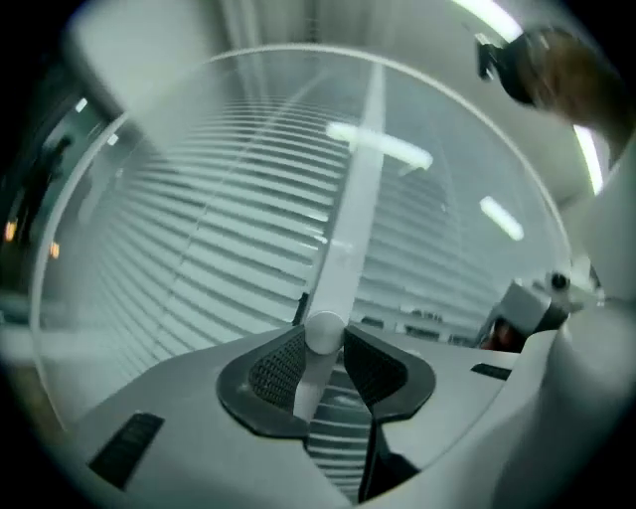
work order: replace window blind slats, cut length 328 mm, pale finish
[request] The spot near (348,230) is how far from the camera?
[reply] 12.6 centimetres
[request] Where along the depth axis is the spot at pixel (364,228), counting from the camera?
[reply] 12.6 centimetres
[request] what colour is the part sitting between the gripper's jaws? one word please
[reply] white
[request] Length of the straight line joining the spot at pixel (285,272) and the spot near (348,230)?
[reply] 7.8 centimetres
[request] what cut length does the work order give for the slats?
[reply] 328 mm
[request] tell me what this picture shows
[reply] a fisheye view of a black-jawed gripper and a large clear object, with rows of pale slats and bright ceiling lights beyond.
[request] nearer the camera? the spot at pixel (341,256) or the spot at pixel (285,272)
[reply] the spot at pixel (341,256)
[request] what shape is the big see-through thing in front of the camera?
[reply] it's round, like a disc.
